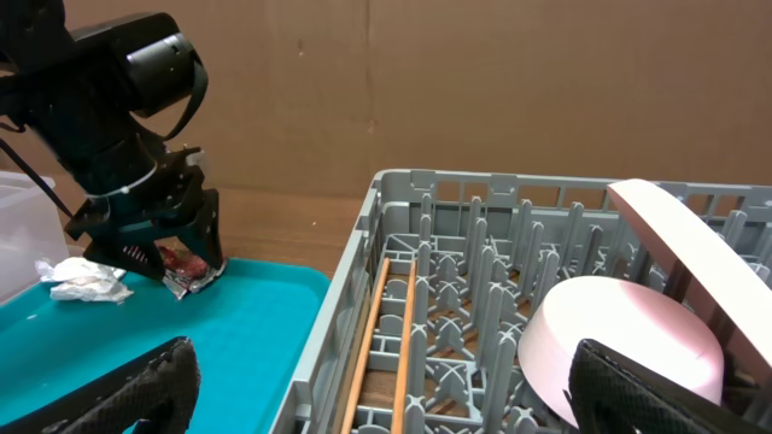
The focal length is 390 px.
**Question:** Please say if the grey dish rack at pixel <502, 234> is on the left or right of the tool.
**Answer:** right

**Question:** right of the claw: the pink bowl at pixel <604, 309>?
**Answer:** yep

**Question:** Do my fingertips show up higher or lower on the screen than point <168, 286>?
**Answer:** lower

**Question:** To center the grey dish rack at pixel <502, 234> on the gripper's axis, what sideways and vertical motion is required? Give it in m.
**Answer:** right 0.146 meters; down 0.151 meters

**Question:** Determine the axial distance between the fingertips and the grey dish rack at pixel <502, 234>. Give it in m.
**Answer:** 0.361 meters

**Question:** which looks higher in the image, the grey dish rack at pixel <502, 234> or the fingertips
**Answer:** the grey dish rack at pixel <502, 234>

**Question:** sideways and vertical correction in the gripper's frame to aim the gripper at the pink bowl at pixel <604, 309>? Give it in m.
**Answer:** right 0.143 meters; down 0.089 meters

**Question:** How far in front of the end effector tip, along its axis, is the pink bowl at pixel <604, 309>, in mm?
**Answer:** 133 millimeters

